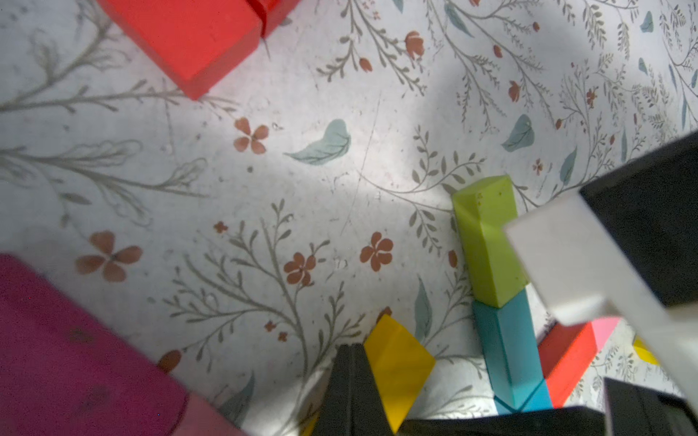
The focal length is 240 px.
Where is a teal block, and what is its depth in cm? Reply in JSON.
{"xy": [505, 326], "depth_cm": 12.9}
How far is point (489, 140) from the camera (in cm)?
14.1
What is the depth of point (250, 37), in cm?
7.6
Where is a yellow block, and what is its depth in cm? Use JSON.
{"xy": [401, 360], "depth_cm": 10.1}
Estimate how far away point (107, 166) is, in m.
0.071
